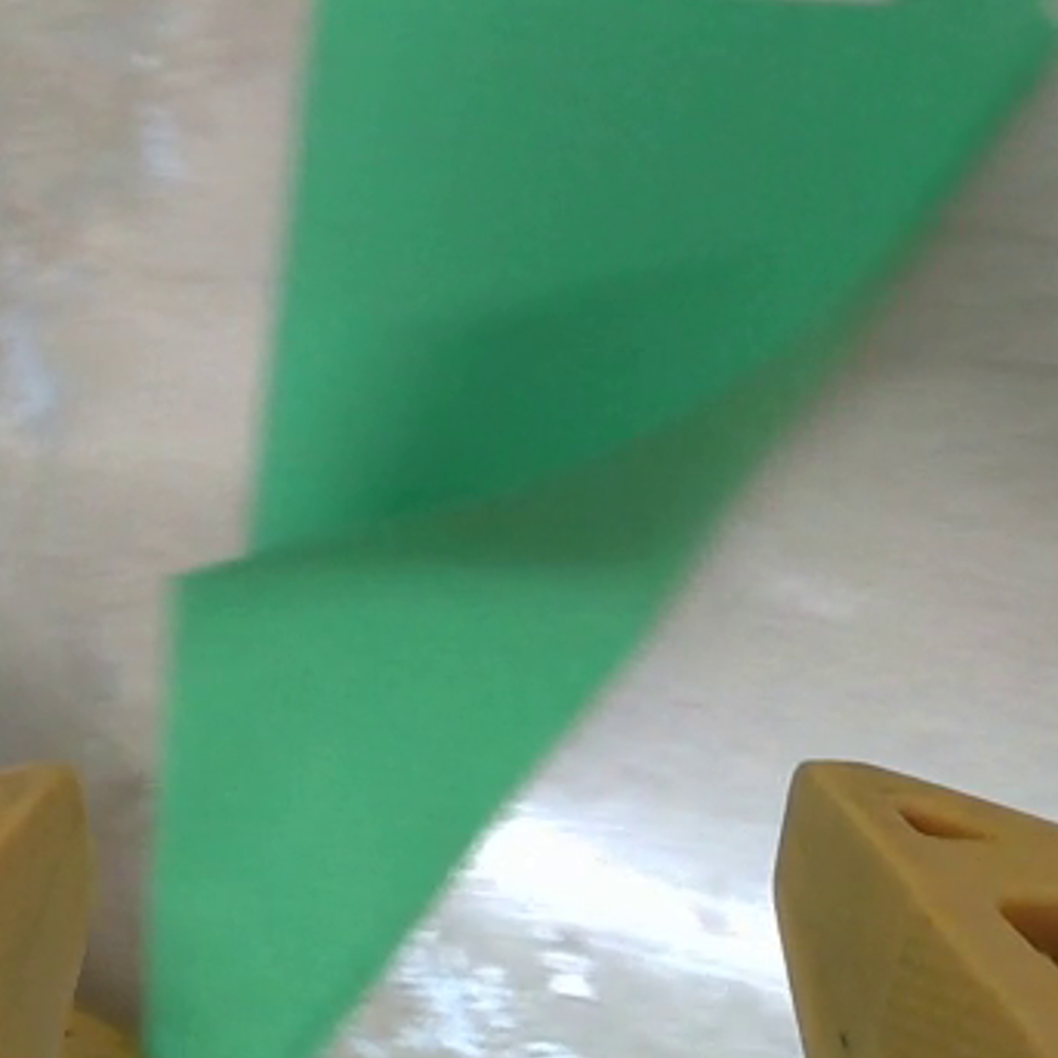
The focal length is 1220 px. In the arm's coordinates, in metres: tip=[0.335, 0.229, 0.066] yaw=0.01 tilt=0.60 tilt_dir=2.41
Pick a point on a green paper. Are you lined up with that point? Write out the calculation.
Green paper: at (590, 235)
Going straight down, the gripper lands at: (650, 642)
Offset right in the image: about -0.008 m
Offset up in the image: about 0.047 m
Image right, in the arm's axes = (cos(yaw), sin(yaw)) = (cos(0.01), sin(0.01)) = (1.000, 0.010)
Image up, in the arm's axes = (-sin(yaw), cos(yaw)) = (-0.010, 1.000)
Move = offset right * image right + offset up * image up = -0.008 * (1.000, 0.010) + 0.047 * (-0.010, 1.000) = (-0.008, 0.047) m
Goal = tip + move = (0.335, 0.229) + (-0.008, 0.047) = (0.327, 0.276) m
Distance to move = sqrt((-0.008)^2 + 0.047^2) = 0.048 m
Lined up (within 0.02 m)? 0.048 >= 0.02, so no
